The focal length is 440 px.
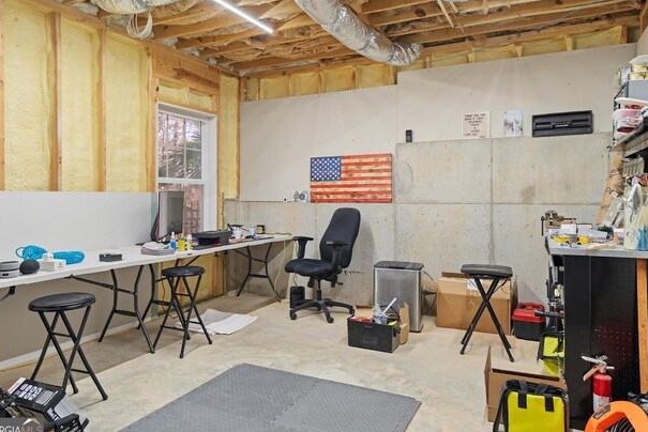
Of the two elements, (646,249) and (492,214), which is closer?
(646,249)

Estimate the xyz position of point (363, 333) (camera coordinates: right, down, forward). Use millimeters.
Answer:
(341, 1010, 3768)

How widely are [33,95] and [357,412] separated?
3539 millimetres

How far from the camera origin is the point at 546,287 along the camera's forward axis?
429 centimetres

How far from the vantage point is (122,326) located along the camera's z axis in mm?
4198

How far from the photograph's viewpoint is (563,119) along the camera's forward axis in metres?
4.29

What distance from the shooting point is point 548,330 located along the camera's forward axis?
3.61 meters

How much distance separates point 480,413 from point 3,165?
3.84 meters

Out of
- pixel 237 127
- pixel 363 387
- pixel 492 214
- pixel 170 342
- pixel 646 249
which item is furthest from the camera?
pixel 237 127

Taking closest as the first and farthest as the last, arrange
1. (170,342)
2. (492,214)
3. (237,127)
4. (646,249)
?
(646,249) < (170,342) < (492,214) < (237,127)

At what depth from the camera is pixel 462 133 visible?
4697 millimetres

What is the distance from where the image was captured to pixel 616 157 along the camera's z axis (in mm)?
3970

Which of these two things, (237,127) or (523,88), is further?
(237,127)

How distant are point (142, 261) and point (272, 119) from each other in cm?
299

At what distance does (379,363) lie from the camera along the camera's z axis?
3.44 meters

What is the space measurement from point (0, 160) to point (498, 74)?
15.1 feet

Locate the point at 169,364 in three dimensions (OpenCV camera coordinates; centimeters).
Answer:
(-119, 115, 336)

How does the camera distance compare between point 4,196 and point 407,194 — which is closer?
point 4,196

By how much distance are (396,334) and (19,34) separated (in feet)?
13.0

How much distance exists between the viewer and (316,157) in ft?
17.8

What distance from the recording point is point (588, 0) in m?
3.67

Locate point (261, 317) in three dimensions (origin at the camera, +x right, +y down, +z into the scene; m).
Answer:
(-0.67, 1.10, 4.72)

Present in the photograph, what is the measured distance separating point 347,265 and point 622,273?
8.91ft
